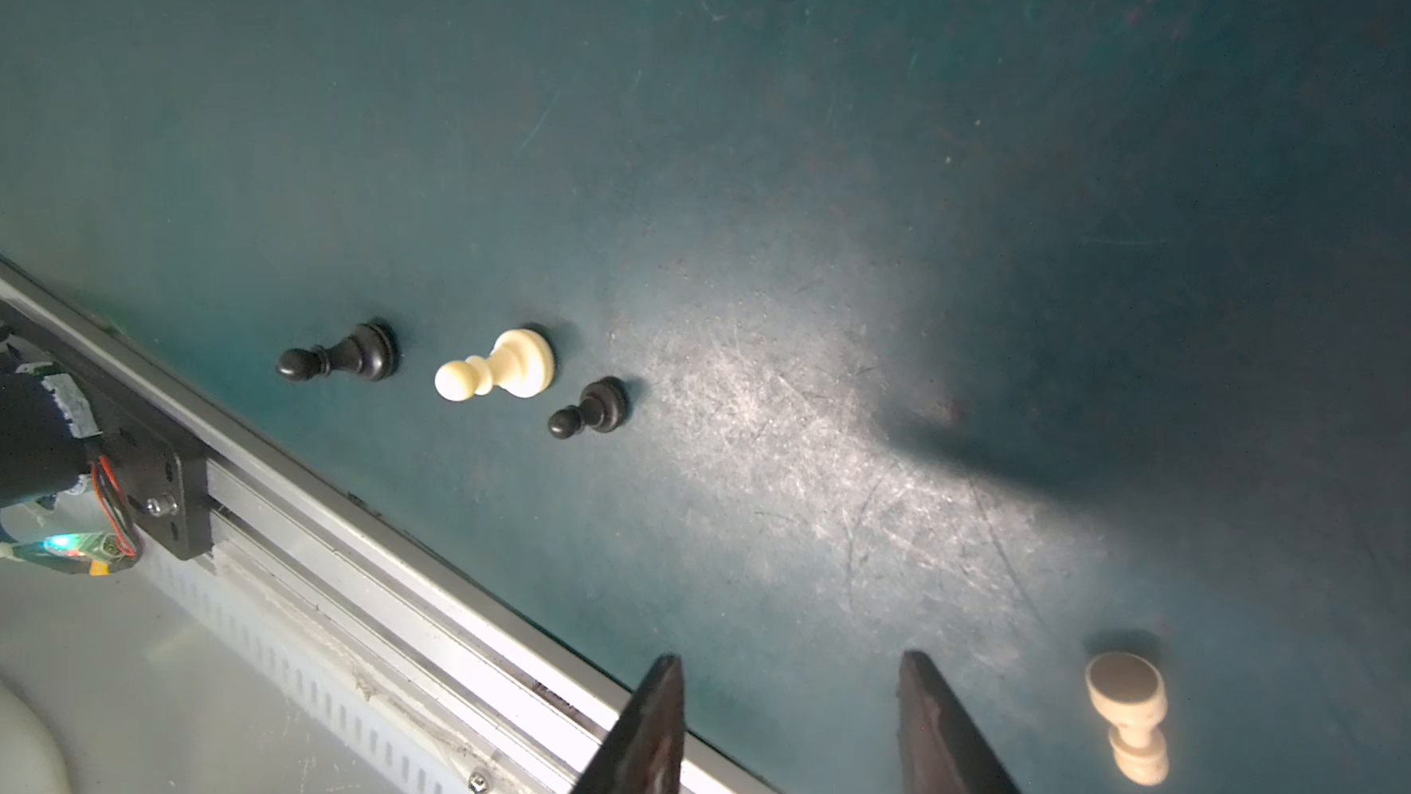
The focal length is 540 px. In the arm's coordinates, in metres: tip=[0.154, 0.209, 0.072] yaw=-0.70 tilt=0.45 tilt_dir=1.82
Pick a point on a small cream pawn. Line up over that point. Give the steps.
Small cream pawn: pixel (518, 368)
Going straight down, the gripper lands at: (859, 528)
Gap right in the image ≈ -0.112 m
Gap up in the image ≈ 0.038 m
Image right, in the arm's axes = (cos(yaw), sin(yaw)) = (cos(-0.70), sin(-0.70)) = (0.765, -0.644)
Image up, in the arm's axes = (-sin(yaw), cos(yaw)) = (0.644, 0.765)
Move = gap right · image right + gap up · image up = -0.112 · (0.765, -0.644) + 0.038 · (0.644, 0.765) = (-0.061, 0.101) m
New position = tip + move = (0.154, 0.209) + (-0.061, 0.101) = (0.093, 0.310) m
Length of the move = √((-0.061)² + 0.101²) = 0.118 m
Lined up already (within 0.02 m)? 0.118 ≥ 0.02, so no
